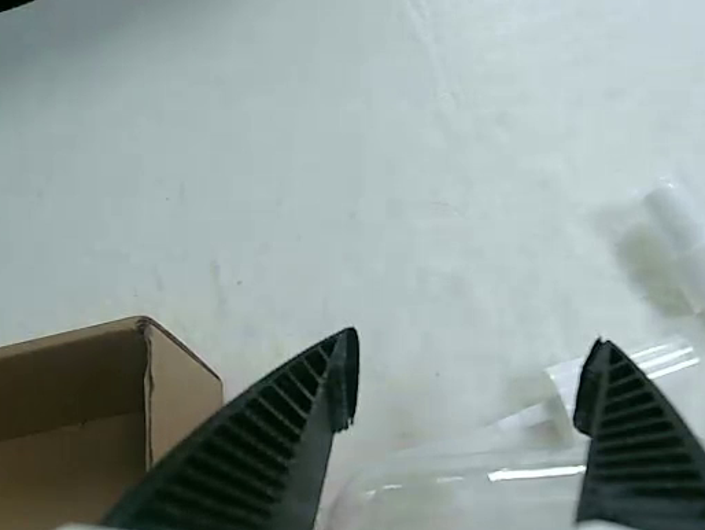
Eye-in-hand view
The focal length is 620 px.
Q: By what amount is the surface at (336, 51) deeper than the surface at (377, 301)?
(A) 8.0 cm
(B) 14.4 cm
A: A
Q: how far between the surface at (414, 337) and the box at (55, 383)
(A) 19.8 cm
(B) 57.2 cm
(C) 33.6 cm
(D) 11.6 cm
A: D
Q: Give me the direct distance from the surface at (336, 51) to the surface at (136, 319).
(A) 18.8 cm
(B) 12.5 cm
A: A
